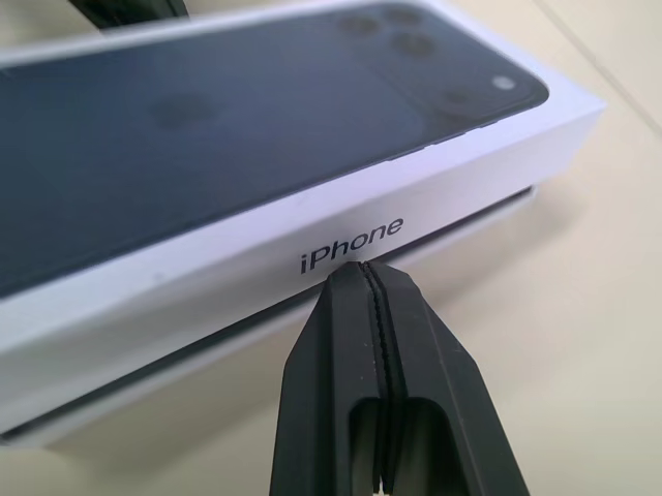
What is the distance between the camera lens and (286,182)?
86 millimetres

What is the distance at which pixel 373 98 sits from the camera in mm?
106

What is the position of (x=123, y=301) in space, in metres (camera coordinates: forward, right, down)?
(0.070, -0.035, 0.009)

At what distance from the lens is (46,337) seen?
67mm

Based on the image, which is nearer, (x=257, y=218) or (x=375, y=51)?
(x=257, y=218)

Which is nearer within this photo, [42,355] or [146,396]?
[42,355]

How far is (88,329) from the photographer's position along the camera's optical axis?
0.230 feet

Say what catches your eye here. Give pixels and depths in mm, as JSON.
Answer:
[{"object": "white box", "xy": [133, 376], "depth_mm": 92}, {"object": "printed lettering", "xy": [350, 245], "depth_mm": 92}]

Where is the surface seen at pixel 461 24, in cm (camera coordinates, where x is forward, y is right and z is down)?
(13.8, 4.6, -7.6)

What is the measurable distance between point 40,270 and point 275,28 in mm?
100

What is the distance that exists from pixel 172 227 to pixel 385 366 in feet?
0.153

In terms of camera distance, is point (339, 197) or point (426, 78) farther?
point (426, 78)

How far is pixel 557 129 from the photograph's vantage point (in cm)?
10.7

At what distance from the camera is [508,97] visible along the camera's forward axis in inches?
4.38

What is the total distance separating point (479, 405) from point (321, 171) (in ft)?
0.179

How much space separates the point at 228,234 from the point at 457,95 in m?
0.074

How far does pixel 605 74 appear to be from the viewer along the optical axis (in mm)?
198

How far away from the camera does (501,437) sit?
0.056 meters
